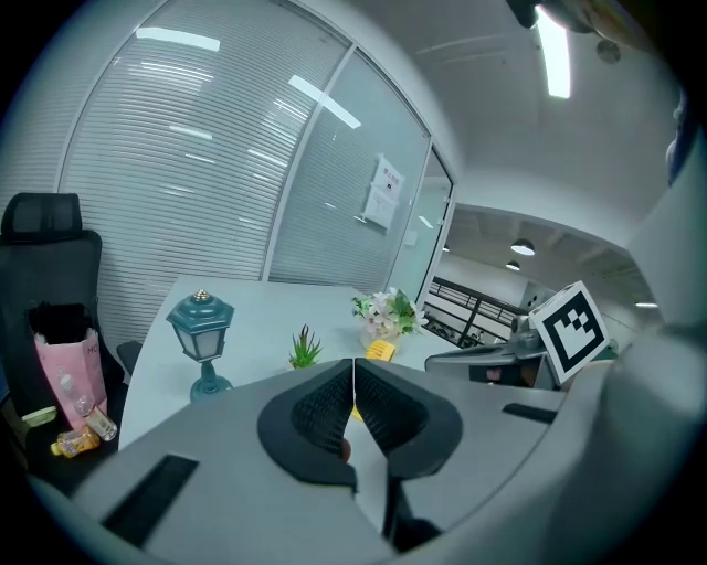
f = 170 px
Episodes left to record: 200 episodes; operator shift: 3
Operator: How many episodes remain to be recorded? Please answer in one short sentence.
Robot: There are 200 episodes left to record.
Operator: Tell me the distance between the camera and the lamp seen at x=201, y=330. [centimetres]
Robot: 13.6 cm
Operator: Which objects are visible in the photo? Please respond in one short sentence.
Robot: The view includes a teal lantern, a small green plant, a flower arrangement, a black chair, a pink bag, bottles, a white table and a black-and-white marker.
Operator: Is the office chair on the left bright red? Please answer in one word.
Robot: No
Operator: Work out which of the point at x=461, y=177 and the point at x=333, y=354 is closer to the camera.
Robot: the point at x=333, y=354
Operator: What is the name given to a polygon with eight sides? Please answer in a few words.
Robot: An octagon
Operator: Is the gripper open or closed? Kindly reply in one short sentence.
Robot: The gripper is closed.
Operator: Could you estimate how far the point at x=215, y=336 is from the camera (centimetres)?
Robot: 15.4 cm
